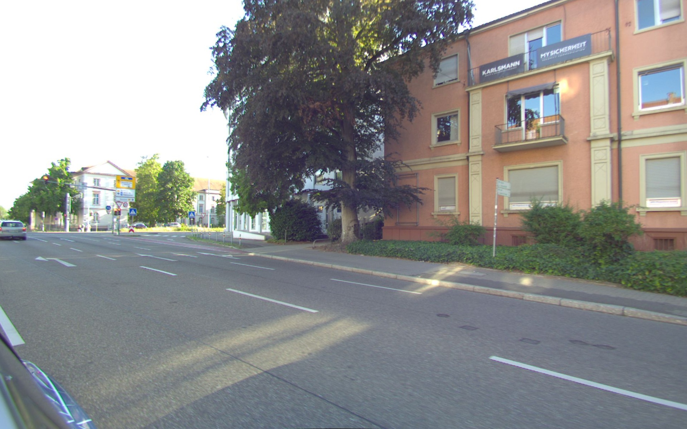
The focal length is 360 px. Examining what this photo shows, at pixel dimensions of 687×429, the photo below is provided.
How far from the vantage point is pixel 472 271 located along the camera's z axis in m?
11.7

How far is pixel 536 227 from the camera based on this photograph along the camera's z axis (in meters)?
12.6

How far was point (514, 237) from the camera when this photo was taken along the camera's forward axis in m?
16.5

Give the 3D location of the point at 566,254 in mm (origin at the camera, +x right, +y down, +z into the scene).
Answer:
(7118, 1261, 11128)

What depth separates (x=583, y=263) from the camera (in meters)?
10.3

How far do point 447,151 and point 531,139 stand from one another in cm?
486

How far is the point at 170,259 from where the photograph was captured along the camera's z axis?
15637mm

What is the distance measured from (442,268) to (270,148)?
12.1 metres

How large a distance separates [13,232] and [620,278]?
35.4 m

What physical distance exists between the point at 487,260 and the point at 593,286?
3.45 m

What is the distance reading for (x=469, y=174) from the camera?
1832 cm

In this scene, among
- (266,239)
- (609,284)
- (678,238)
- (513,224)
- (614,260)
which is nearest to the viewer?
(609,284)

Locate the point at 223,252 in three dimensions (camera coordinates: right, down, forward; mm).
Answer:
(-7011, 2309, 21752)

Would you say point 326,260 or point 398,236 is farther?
point 398,236

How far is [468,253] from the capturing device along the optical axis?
12.9 m

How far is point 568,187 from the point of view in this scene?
15.0 metres

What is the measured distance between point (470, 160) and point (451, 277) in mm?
8947

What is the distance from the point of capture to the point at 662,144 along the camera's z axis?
13.5 metres

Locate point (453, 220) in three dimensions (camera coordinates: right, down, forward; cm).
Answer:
(525, 30, 1626)

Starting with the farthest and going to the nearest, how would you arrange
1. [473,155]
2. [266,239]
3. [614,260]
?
1. [266,239]
2. [473,155]
3. [614,260]

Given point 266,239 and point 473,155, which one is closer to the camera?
point 473,155

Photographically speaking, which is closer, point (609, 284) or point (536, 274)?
point (609, 284)

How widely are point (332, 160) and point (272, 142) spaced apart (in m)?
3.65
